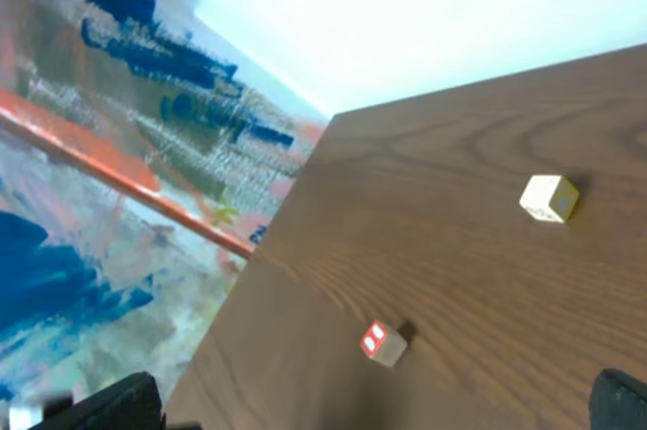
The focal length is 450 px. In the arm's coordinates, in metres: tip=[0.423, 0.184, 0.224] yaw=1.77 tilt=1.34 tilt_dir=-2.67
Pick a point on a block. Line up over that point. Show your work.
Block: at (551, 196)
Spot straight below the gripper: below the image
Gap right in the image ~ -0.003 m
Gap up in the image ~ 0.243 m
Image right, in the arm's axes = (cos(yaw), sin(yaw)) = (cos(1.77), sin(1.77)) = (-0.198, 0.980)
Image up, in the arm's axes = (-sin(yaw), cos(yaw)) = (-0.980, -0.198)
Move = gap right * image right + gap up * image up = -0.003 * (-0.198, 0.980) + 0.243 * (-0.980, -0.198) = (-0.238, -0.051) m
Target = tip + move = (0.423, 0.184) + (-0.238, -0.051) = (0.185, 0.133) m
Distance to move = sqrt((-0.238)**2 + (-0.051)**2) = 0.243 m
Lined up before the move (within 0.02 m)? 0.243 >= 0.02, so no
